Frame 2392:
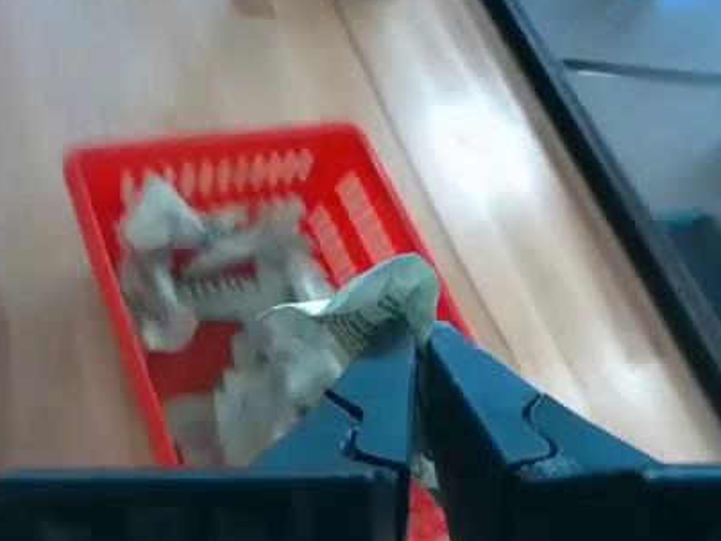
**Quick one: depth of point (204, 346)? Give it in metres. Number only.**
0.224

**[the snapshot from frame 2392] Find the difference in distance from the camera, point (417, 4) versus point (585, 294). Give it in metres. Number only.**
0.067

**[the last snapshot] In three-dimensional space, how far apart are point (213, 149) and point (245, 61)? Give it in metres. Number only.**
0.122

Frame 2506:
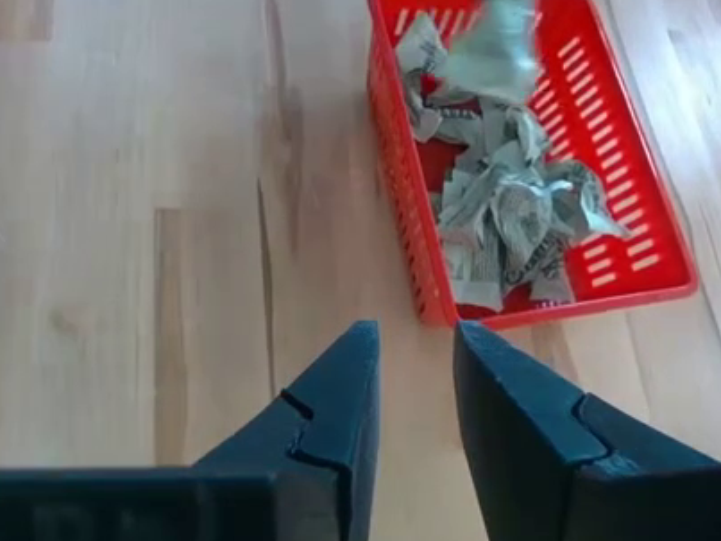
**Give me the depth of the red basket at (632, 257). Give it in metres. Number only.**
0.256

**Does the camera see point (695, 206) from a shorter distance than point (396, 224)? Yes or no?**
No

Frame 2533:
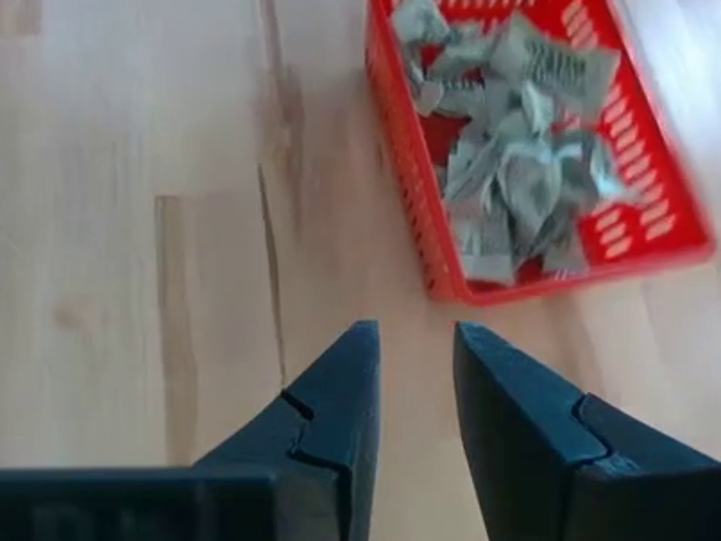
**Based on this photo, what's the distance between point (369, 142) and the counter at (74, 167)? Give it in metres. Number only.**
0.126

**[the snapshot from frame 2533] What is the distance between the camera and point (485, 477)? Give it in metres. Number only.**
0.086

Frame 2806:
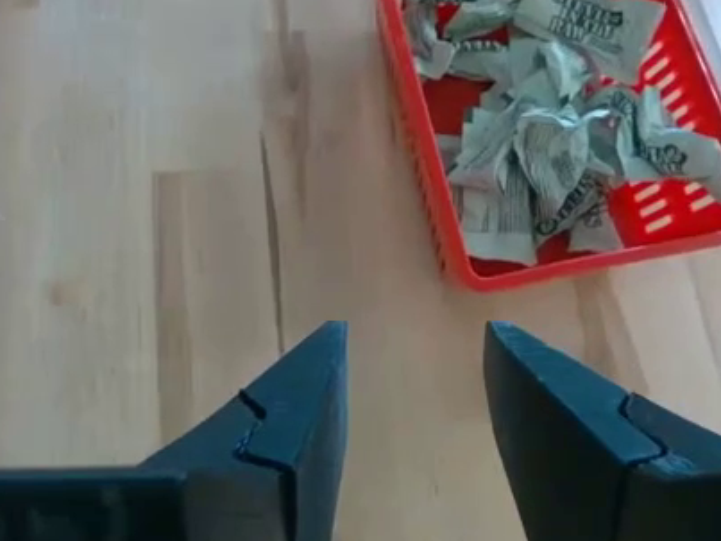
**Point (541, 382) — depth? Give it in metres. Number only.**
0.078

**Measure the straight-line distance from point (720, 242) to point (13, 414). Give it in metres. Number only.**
0.244

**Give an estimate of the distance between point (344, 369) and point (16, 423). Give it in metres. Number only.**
0.161

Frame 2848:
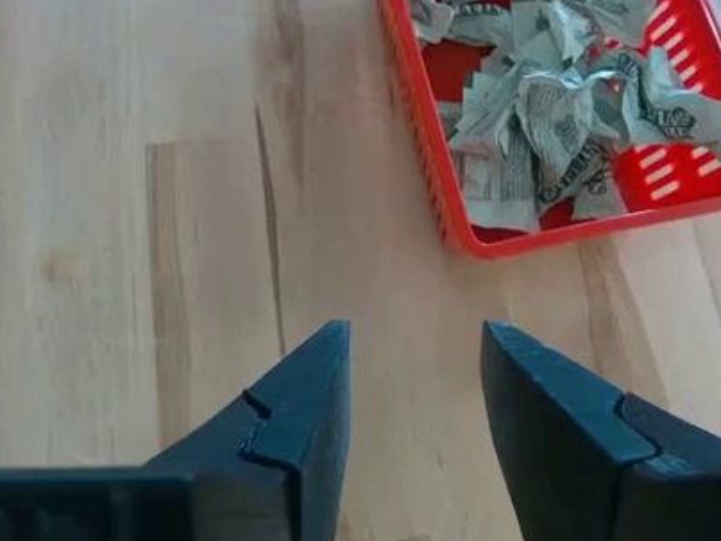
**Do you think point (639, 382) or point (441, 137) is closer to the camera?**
point (441, 137)

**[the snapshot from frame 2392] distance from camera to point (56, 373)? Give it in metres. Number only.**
0.202

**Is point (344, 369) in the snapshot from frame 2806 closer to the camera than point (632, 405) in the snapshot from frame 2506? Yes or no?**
Yes

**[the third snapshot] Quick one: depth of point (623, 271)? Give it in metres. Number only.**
0.210

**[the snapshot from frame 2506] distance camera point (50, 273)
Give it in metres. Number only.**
0.227

